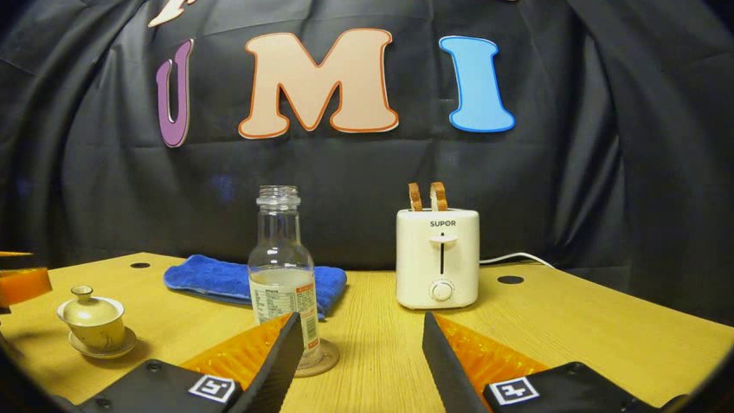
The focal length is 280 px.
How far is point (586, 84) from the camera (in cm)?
53.0
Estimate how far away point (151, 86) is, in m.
0.651
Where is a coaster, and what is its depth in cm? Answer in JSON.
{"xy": [330, 354], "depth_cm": 26.3}
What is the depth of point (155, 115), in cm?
65.5
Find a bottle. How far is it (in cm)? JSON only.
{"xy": [280, 261], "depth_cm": 22.3}
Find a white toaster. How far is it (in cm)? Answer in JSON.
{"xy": [437, 233], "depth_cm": 37.5}
